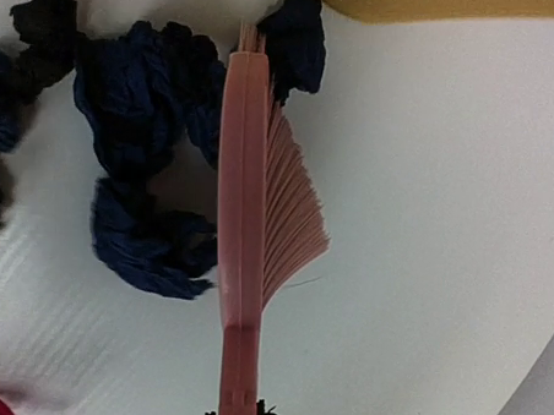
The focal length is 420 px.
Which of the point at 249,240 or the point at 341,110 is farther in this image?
the point at 341,110

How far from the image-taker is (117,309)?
169mm

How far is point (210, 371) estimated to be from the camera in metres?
0.197

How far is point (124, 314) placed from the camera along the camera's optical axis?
6.71 inches

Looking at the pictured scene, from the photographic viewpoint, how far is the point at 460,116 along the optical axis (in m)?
0.240

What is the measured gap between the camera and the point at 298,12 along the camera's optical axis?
16.3 cm

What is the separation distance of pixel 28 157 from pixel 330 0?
0.145m

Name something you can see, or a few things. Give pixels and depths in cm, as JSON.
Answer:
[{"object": "pink brush", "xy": [244, 235], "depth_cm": 9.1}, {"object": "navy scraps", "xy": [147, 162], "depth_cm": 15.1}]

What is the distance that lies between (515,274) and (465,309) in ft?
0.226

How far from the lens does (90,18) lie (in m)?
0.139

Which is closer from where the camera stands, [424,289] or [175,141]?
[175,141]

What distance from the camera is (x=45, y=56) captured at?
12.5 cm

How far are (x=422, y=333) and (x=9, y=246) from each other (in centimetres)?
25.1

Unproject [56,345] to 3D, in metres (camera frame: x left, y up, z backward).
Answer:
(0.095, -0.060, -0.159)

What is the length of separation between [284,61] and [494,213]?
8.00 inches

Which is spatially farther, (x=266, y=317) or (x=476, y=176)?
(x=476, y=176)

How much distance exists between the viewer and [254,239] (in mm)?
92

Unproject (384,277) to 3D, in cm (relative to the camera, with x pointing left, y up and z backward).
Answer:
(-6.2, -4.0, -23.7)
